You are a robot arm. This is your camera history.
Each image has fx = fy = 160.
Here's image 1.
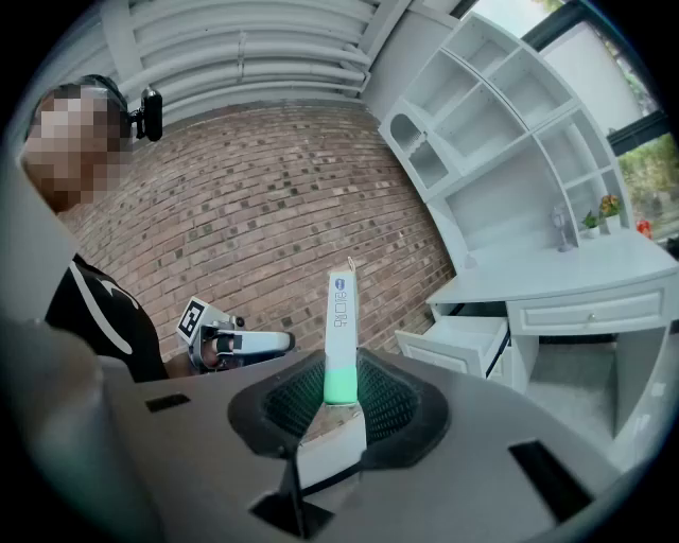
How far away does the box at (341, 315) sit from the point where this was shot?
Approx. 4.6 in.
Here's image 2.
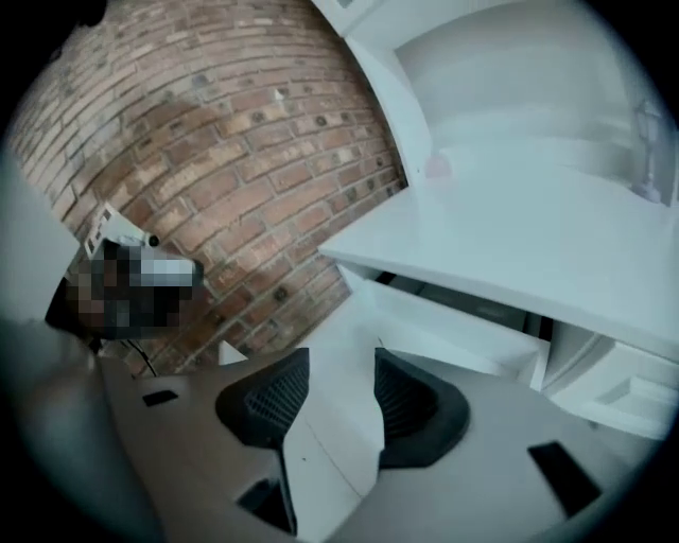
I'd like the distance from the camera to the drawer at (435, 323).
Approx. 10.2 in.
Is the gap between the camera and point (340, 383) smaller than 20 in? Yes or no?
Yes.
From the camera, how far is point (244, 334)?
Approx. 14.6 in.
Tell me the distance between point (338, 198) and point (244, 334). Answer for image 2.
Approx. 18.4 in.
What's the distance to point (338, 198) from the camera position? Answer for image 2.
Approx. 18.1 in.
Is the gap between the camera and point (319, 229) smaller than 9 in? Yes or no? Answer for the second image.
No.
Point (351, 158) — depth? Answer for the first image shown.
Approx. 37.7 in.
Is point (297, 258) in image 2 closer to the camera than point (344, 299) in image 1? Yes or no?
No.
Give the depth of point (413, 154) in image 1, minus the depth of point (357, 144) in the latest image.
14.9 in.
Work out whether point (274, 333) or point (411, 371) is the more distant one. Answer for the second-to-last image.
Point (274, 333).
